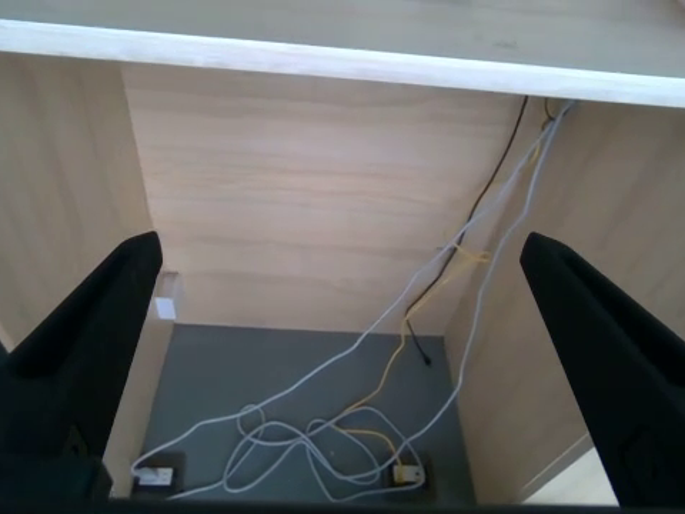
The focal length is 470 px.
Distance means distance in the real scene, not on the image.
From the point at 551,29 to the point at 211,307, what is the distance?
101.0 centimetres

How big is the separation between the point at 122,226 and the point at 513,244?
2.391 feet

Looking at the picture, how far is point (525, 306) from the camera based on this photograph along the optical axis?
0.93m

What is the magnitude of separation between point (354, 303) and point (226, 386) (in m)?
0.37

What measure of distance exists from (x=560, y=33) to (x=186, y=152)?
69.2 centimetres

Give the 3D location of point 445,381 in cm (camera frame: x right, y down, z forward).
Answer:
(26.1, 31.6, 123.2)

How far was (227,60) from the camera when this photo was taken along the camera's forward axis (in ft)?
0.91

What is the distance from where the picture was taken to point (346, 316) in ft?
4.10

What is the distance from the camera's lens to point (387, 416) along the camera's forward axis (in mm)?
1152

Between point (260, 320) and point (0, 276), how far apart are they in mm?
801

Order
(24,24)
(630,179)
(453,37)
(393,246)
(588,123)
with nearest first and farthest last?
(24,24) → (453,37) → (630,179) → (588,123) → (393,246)

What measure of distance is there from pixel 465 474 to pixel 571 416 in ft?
1.35

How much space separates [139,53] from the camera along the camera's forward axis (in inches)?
10.71

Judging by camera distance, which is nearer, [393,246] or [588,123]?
[588,123]

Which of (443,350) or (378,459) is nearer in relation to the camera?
(378,459)

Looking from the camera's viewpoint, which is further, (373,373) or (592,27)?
(373,373)

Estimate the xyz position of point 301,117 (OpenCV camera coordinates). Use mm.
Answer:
(-68, -238, 852)

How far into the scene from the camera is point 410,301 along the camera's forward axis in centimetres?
121.9

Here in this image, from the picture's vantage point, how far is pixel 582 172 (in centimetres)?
78.5

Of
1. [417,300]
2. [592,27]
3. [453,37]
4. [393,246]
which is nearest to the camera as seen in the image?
[453,37]

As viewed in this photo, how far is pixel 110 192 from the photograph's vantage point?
748mm

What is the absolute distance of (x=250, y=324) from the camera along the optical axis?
1.25 m

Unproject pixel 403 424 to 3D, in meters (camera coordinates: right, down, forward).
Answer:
(0.144, 0.396, 1.145)
